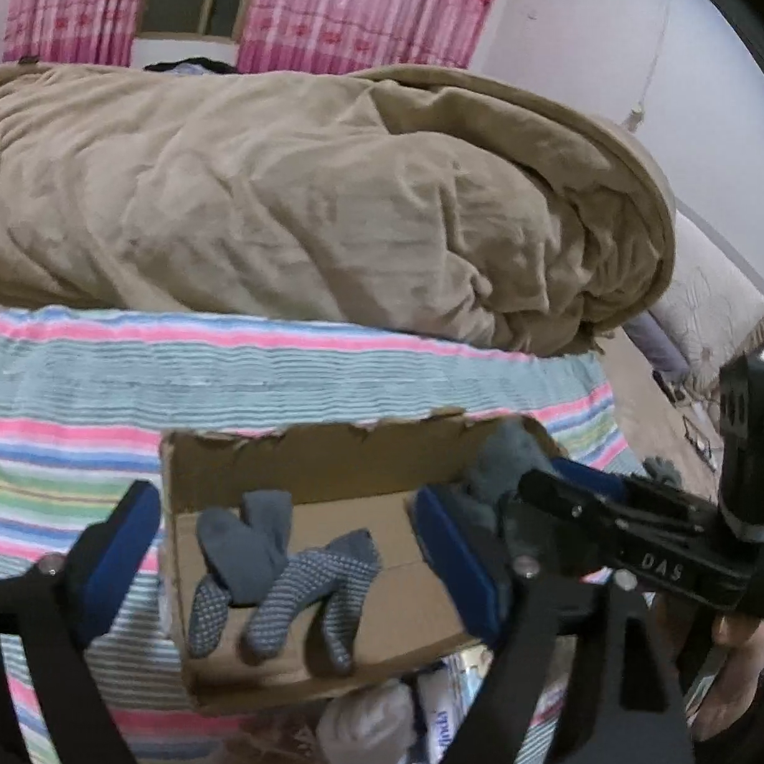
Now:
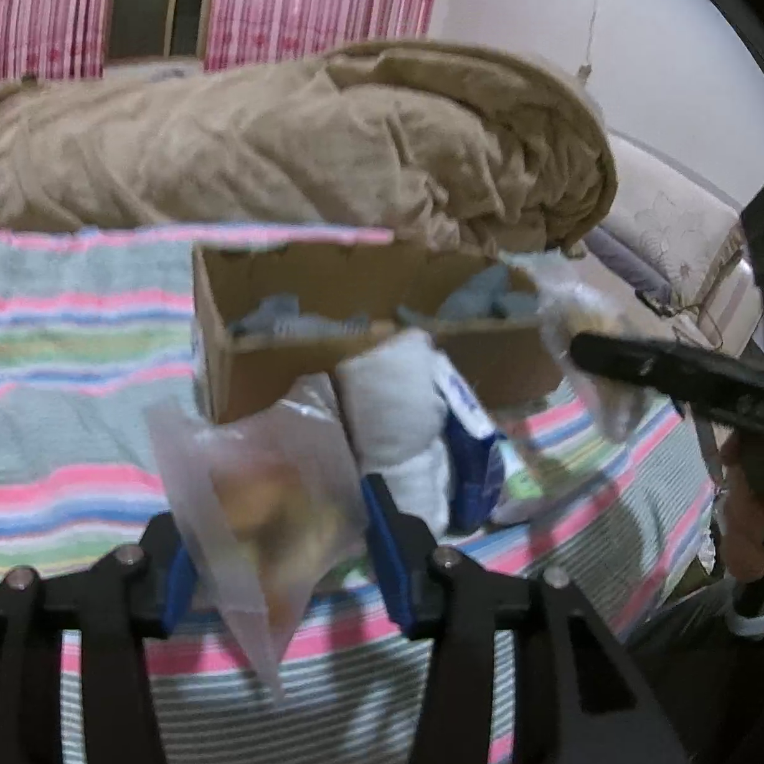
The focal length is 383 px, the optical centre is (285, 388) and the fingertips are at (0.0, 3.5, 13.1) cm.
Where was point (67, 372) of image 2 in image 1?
[27, 524]
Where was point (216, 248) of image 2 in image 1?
[190, 433]
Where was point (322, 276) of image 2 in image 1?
[326, 461]
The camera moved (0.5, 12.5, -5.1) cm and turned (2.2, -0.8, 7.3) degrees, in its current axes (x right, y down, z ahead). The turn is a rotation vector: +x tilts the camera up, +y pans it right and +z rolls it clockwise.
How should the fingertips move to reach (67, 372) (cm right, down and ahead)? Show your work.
Same point in image 1: (27, 524)
Lens distortion: too large to triangulate
Depth ≈ 23.7 cm
Right of the camera ≈ -15.3 cm
Down from the camera ≈ -1.1 cm
Offset = (right, down, depth) − fingertips = (-15.3, -1.1, 23.7) − (0.0, 3.5, 13.1) = (-15.3, -4.6, 10.6) cm
Would the fingertips close on that exact spot? no
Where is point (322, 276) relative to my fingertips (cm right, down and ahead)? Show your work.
Same point in image 1: (326, 461)
Lens distortion: small
With the camera's turn undone = (326, 461) rotated by (-2.2, 0.8, -7.3) degrees = (342, 470)
Parallax in y = 470 − 276 = 194 px
Pixels from centre = 470 − 388 = 82 px
Depth = (focal length × move down − pixels from centre × move ahead) ÷ parallax = (383 × 12.5 − 82 × (-5.1)) ÷ 194 = (4787.5 − (-418.2)) ÷ 194 = 5205.7 ÷ 194 = 26.8 cm
Right of the camera ≈ 2.7 cm
Down from the camera ≈ -8.2 cm
Offset = (right, down, depth) − fingertips = (2.7, -8.2, 26.8) − (0.0, 3.5, 13.1) = (2.7, -11.7, 13.7) cm
Would the fingertips close on that exact spot? no
